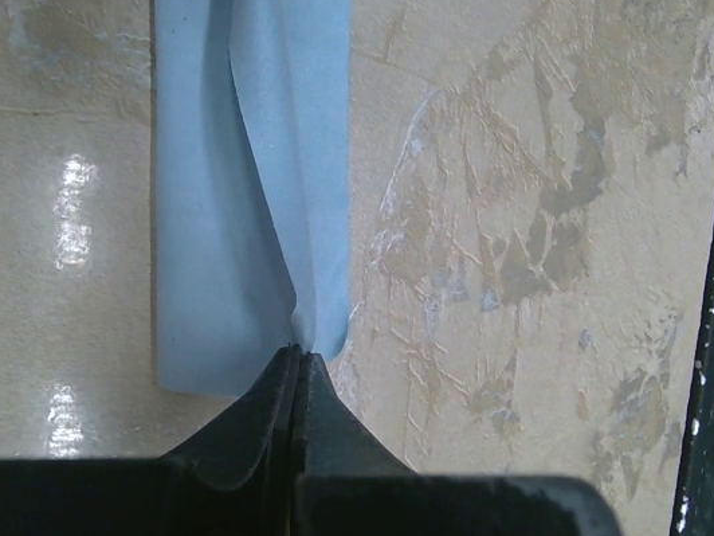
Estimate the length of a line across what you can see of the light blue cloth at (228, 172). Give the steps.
True size ≈ 6.3 cm
Opposite edges: (156, 172), (346, 172)
Size in pixels = 346 - 156 = 190 px
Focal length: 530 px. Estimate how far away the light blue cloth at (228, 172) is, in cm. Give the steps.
Depth = focal length * true size / size in pixels = 530 * 6.3 / 190 = 17.6 cm
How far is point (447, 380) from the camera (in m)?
0.207
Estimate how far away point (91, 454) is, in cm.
16.6
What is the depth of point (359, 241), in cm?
18.8
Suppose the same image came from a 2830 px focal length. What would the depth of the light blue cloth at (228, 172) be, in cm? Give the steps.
Depth = focal length * true size / size in pixels = 2830 * 6.3 / 190 = 93.8 cm
